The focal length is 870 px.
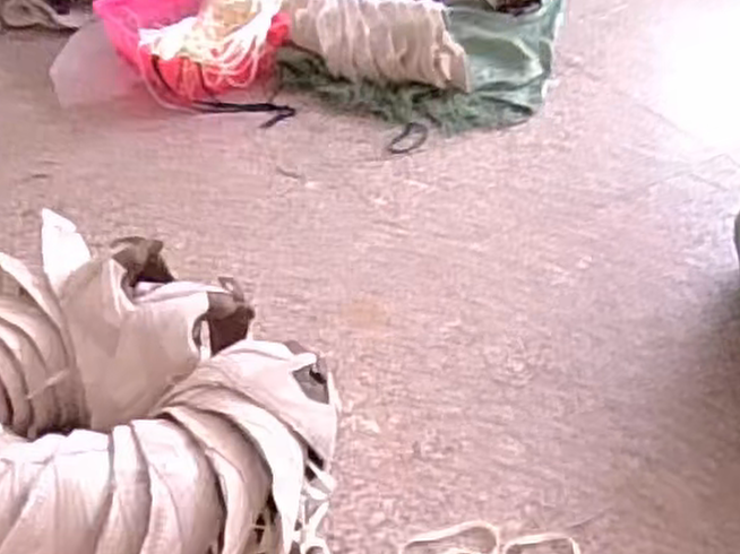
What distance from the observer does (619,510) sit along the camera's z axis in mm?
1014

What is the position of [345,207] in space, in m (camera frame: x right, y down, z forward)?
(-0.040, -0.116, 1.450)

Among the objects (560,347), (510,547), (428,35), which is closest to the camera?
(510,547)

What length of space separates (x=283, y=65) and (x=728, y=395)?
1023 mm

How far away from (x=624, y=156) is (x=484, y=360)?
56.3 centimetres

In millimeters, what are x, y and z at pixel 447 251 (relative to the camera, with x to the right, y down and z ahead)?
(122, -40, 1374)

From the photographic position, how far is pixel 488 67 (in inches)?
70.44

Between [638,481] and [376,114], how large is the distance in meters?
0.884

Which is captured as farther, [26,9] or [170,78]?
[26,9]

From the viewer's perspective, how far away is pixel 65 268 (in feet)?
2.617

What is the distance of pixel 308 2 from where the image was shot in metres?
1.739

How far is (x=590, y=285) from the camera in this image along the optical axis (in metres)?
1.304

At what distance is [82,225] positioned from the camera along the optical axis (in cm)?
141.4

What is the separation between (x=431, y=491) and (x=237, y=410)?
431 millimetres

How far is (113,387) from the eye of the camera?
2.423ft

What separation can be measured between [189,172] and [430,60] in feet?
1.670

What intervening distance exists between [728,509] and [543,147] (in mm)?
760

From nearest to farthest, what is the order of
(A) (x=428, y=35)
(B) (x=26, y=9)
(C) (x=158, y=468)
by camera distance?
(C) (x=158, y=468) → (A) (x=428, y=35) → (B) (x=26, y=9)

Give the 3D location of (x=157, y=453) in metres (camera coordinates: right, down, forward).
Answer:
(-0.158, 0.132, 0.648)

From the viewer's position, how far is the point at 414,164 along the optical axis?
1545mm

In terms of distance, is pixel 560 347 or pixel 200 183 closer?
pixel 560 347

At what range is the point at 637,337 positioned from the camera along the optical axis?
122.4cm

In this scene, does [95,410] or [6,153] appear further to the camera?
[6,153]
